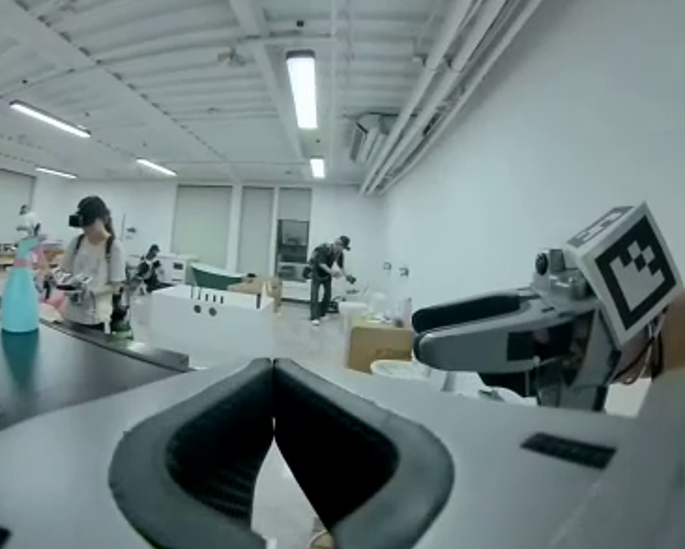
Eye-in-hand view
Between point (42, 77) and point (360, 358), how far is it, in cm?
~442.0 centimeters
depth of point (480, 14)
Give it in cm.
~107.1 centimeters
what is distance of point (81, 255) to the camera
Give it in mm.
~1202 millimeters
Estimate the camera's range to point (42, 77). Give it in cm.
~137.0 centimeters
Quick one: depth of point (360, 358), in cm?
~284.1 centimeters
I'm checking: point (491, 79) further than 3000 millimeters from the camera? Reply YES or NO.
NO
